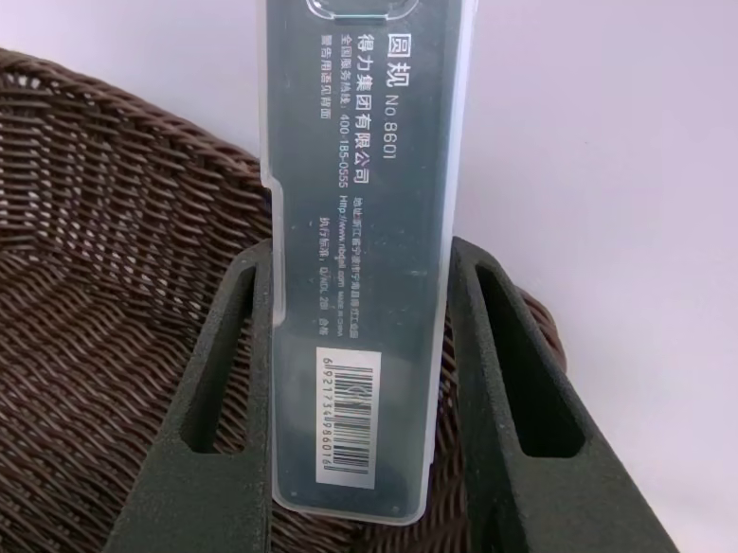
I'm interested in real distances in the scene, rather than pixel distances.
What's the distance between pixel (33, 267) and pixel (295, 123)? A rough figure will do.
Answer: 23 cm.
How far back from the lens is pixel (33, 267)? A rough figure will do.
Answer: 30 cm.
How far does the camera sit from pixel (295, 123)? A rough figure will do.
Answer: 13 cm.
